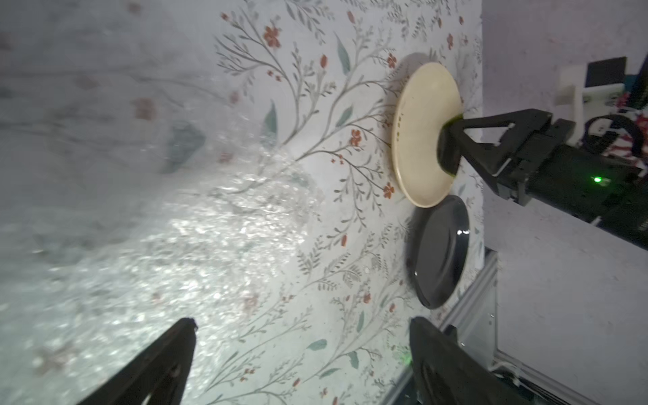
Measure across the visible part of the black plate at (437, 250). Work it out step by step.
Physical size ~ 15.3 cm
Opposite edges: (428, 307), (446, 197)
Size in the image = sqrt((446 - 428)**2 + (307 - 197)**2) = 111 px
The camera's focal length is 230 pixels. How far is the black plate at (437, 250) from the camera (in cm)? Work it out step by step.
Distance = focal length * physical size / size in the image = 230 * 15.3 / 111 = 31.7 cm
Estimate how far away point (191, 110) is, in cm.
13.6
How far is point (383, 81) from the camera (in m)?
0.233
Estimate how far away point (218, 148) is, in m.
0.148
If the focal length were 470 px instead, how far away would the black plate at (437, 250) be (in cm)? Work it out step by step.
Distance = focal length * physical size / size in the image = 470 * 15.3 / 111 = 64.8 cm
